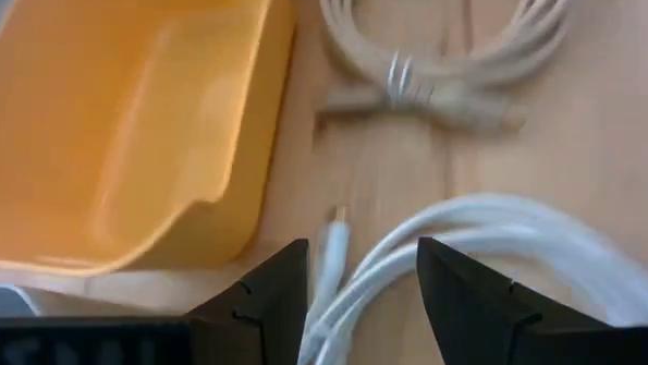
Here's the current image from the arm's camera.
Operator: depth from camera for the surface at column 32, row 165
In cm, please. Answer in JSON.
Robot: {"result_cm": 19.9}
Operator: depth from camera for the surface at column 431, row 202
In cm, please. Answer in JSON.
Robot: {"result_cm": 17.6}
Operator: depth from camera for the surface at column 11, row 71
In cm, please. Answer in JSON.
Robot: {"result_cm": 19.2}
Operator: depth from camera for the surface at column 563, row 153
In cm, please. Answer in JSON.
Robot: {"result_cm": 16.6}
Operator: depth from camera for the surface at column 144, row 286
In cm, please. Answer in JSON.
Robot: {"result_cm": 20.9}
